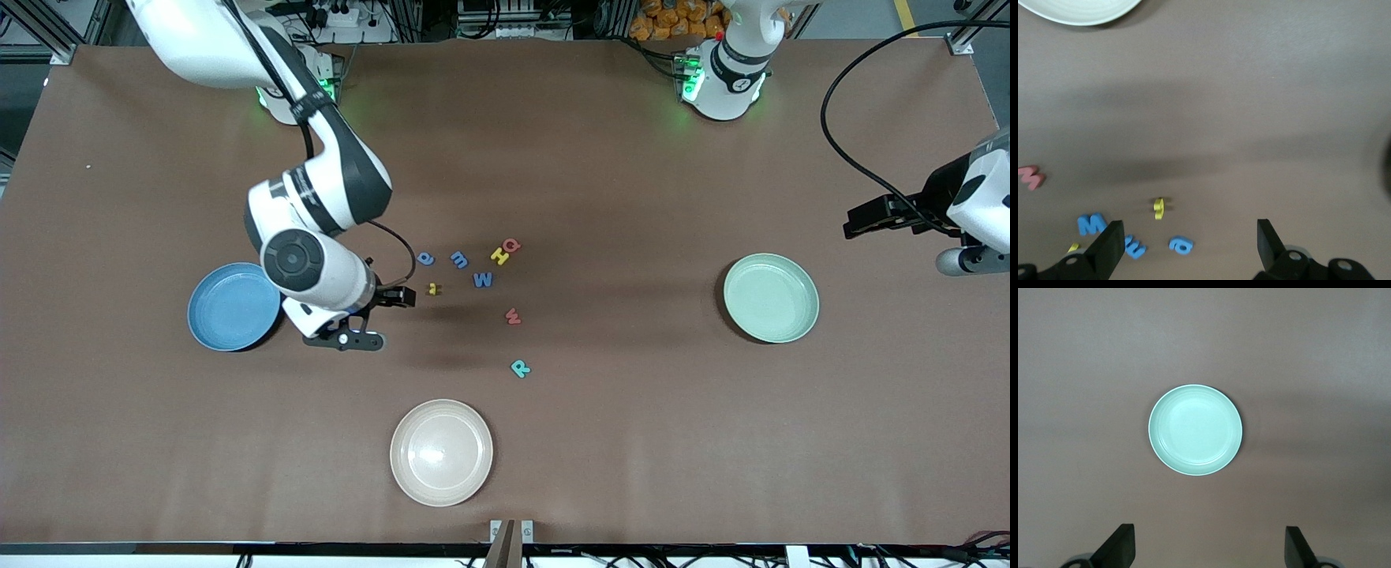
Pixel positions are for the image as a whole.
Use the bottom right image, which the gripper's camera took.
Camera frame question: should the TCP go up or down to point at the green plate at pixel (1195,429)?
Up
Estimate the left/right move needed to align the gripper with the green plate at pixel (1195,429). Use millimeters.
Left by 59 millimeters
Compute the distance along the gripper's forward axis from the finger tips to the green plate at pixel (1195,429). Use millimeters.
Approx. 404 millimeters
